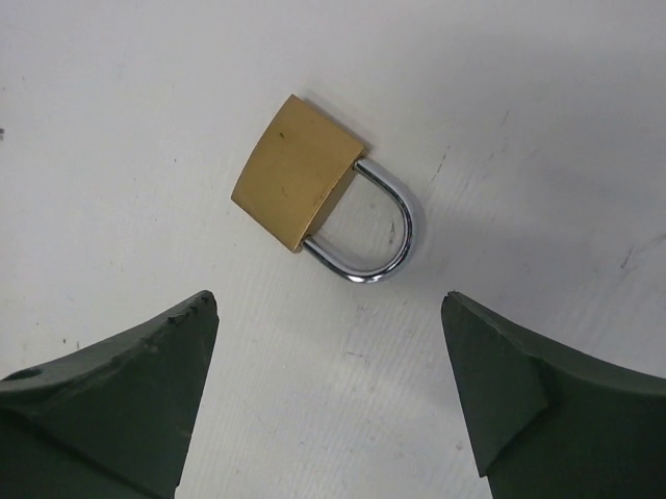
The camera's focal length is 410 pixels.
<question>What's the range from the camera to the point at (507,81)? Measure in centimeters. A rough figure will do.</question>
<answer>~18 cm</answer>
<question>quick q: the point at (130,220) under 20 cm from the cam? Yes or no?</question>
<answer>no</answer>
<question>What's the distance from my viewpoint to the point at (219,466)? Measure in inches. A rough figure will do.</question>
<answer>~10 in</answer>
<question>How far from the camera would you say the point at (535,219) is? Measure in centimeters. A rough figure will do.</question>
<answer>~18 cm</answer>
